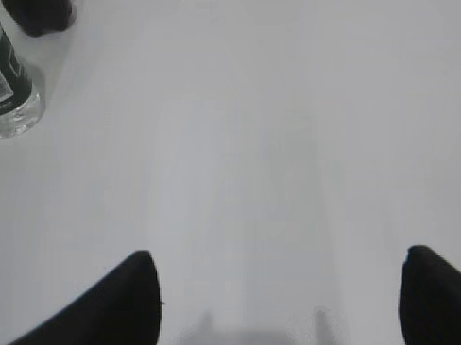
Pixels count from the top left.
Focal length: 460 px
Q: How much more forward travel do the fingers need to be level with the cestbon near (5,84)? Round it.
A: around 0.24 m
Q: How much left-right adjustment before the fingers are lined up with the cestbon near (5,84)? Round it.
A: left: 0.19 m
